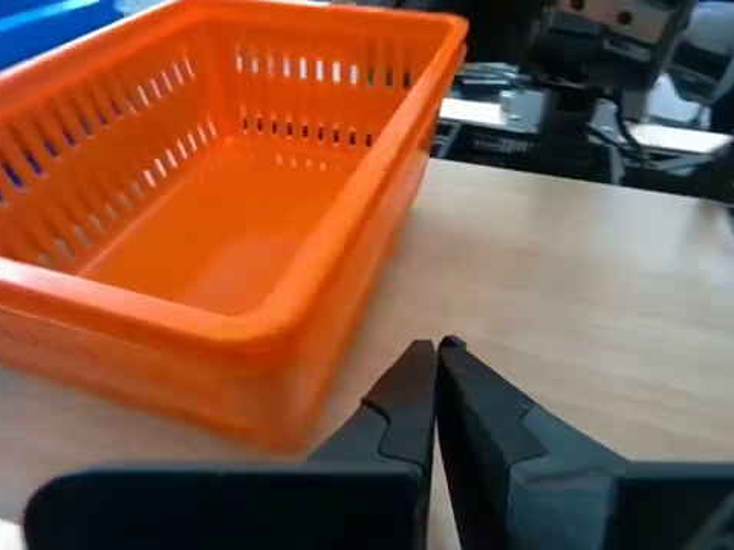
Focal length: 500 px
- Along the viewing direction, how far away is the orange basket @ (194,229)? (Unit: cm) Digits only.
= 19.2
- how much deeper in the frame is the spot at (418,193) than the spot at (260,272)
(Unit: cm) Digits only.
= 3.9
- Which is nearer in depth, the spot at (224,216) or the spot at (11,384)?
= spot at (11,384)
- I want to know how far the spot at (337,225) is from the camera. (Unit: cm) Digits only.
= 10.2
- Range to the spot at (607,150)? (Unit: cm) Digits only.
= 47.6
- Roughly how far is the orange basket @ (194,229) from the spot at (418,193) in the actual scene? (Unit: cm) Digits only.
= 9.1
